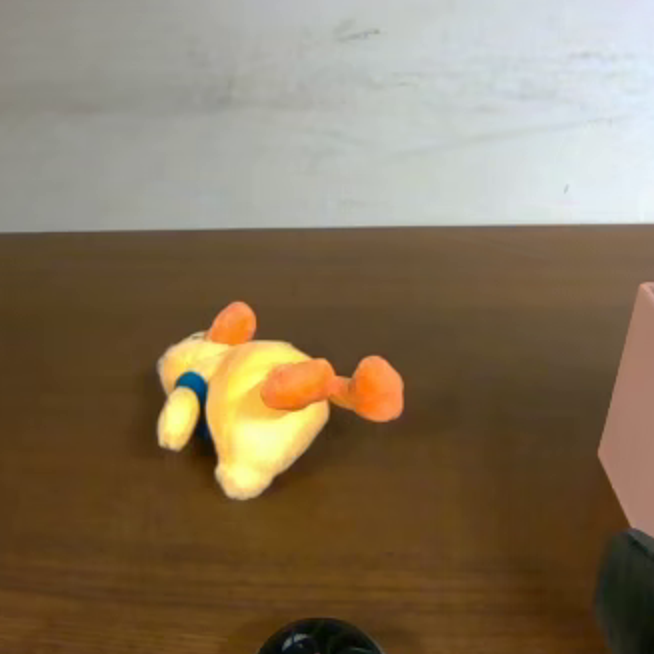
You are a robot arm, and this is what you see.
| lateral correction for the plush duck seen at 249,389 | left |
| the plush duck seen at 249,389 depth value (mm) | 318 |
